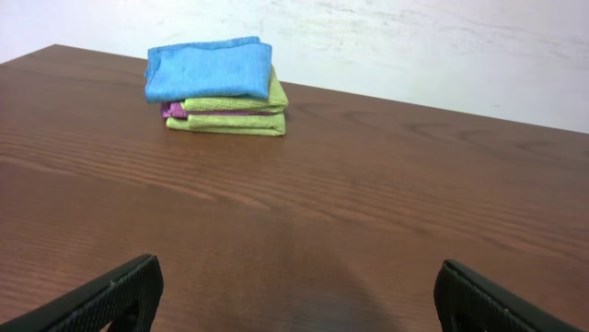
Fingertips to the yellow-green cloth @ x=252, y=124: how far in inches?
13.9 inches
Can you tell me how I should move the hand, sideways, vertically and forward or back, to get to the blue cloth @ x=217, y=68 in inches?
4.3 inches left, 0.5 inches up and 13.9 inches forward
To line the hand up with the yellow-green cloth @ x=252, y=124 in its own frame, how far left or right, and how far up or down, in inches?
2.5 inches left and 2.5 inches down
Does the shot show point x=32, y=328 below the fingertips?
yes
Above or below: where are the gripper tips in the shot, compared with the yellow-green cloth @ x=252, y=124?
below
